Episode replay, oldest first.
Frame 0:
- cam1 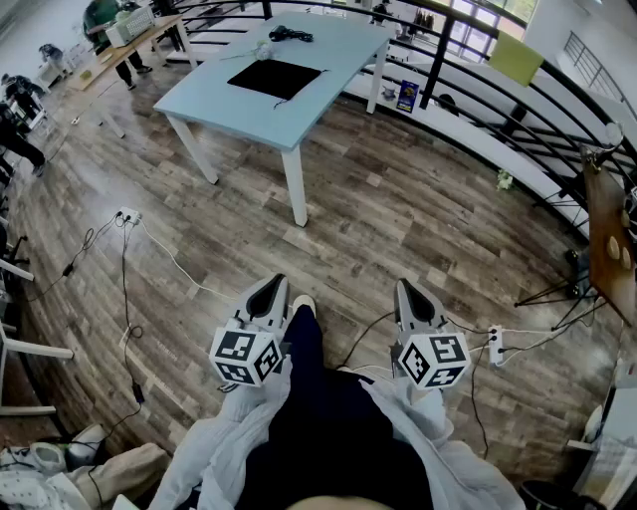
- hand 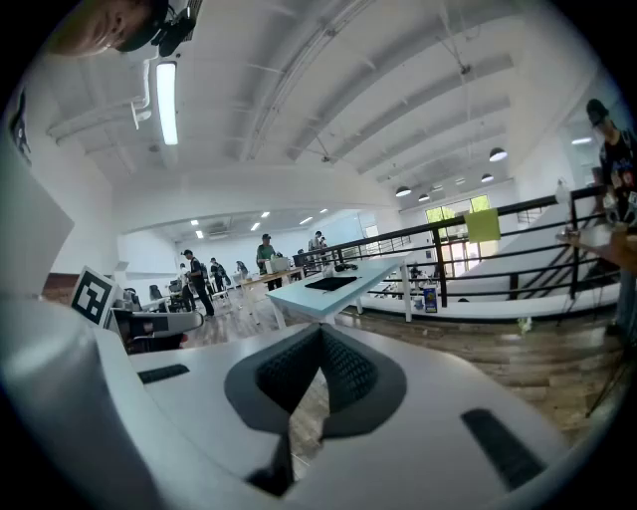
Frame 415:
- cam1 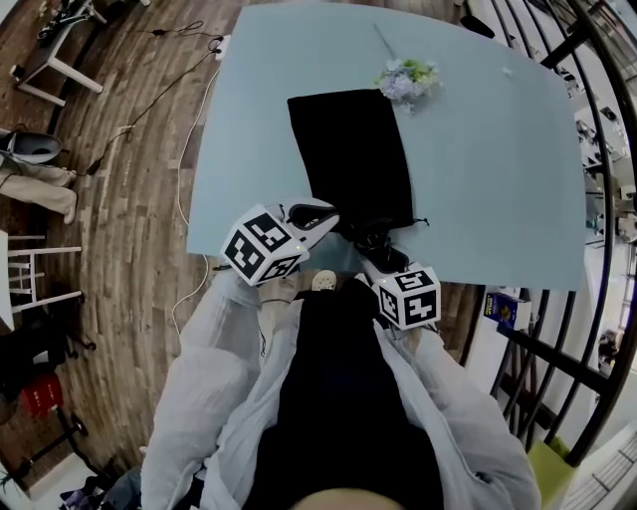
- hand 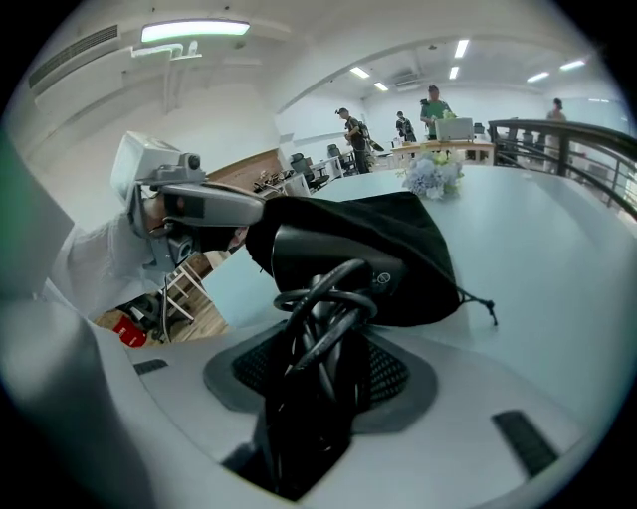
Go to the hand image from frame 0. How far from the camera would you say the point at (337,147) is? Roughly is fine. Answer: Looking through the camera, the point at (337,147) is about 13 ft away.
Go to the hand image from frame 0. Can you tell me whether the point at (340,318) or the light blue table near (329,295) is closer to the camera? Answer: Checking the point at (340,318) against the light blue table near (329,295), the one with less depth is the light blue table near (329,295).
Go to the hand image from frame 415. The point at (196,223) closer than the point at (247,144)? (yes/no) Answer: yes
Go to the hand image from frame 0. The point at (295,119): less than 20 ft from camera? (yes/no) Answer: yes
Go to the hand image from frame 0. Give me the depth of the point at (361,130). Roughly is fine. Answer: From the lens, the point at (361,130) is about 11 ft away.
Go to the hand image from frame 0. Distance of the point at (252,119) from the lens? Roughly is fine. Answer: The range from the camera to the point at (252,119) is 6 ft.
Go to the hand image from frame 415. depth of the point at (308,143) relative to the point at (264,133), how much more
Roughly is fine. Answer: Along the optical axis, the point at (308,143) is offset behind the point at (264,133) by 3 ft.
